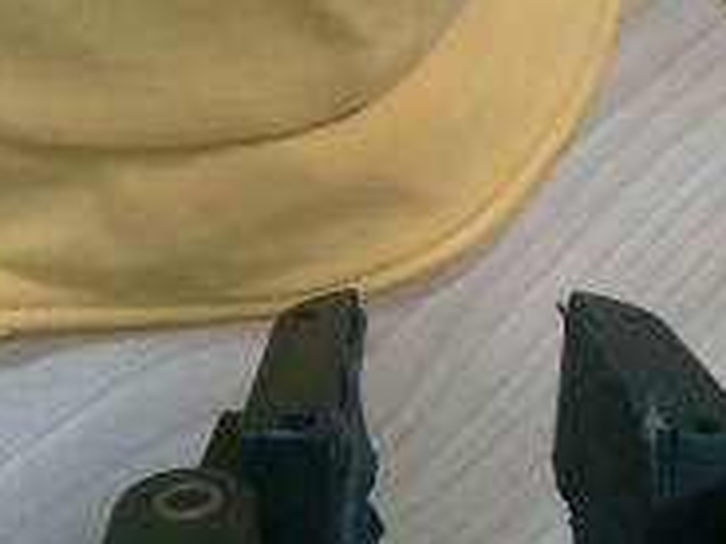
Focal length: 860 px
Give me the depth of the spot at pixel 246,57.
0.14m
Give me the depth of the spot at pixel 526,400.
0.17m
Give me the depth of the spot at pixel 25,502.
0.16m
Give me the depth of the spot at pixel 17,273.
0.16m
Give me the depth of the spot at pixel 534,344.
0.18m
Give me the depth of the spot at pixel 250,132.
0.15m
